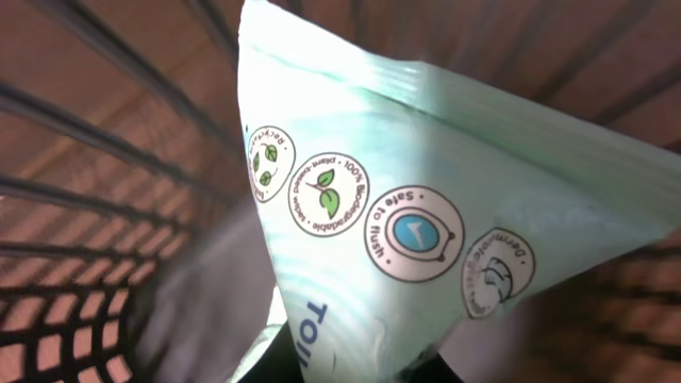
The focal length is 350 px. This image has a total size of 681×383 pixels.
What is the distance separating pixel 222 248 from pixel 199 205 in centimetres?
5.4

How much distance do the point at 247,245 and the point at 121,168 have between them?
0.439 ft

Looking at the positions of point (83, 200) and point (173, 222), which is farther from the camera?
point (173, 222)

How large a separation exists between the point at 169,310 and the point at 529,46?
0.332m

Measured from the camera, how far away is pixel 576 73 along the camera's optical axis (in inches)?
8.02

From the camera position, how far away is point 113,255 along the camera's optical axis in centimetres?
22.8

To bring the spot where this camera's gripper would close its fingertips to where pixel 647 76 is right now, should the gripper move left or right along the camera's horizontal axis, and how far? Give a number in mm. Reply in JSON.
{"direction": "right", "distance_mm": 156}

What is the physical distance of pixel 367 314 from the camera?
0.219ft

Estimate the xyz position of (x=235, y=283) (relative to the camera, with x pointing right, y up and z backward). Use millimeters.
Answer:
(-90, -76, -287)

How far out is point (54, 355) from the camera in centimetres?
22.2

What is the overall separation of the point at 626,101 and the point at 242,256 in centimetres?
28.3

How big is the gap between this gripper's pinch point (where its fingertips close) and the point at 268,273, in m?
0.203

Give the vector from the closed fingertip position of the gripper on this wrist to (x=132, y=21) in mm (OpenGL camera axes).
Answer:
(-75, 95, -28)

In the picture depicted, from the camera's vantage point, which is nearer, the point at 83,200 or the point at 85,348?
the point at 83,200

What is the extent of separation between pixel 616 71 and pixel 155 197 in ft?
0.895

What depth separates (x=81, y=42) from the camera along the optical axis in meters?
0.117

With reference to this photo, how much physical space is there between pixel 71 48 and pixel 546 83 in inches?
9.87

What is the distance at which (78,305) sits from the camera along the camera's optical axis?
0.234 m

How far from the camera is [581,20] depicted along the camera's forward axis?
17.8 centimetres

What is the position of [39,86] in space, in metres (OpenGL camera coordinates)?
(-0.105, 0.037, -0.119)

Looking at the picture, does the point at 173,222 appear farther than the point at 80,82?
Yes

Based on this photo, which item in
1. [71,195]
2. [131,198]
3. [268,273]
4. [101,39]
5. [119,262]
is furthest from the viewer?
[268,273]

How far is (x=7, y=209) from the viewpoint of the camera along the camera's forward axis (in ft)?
0.484

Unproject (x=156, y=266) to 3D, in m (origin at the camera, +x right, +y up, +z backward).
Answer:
(-0.150, -0.060, -0.277)

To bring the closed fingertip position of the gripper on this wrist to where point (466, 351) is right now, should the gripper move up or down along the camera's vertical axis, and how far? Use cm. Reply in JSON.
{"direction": "down", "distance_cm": 8.7}

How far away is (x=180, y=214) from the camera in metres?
0.245

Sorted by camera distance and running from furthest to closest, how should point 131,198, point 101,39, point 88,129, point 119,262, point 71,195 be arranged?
1. point 119,262
2. point 131,198
3. point 71,195
4. point 88,129
5. point 101,39
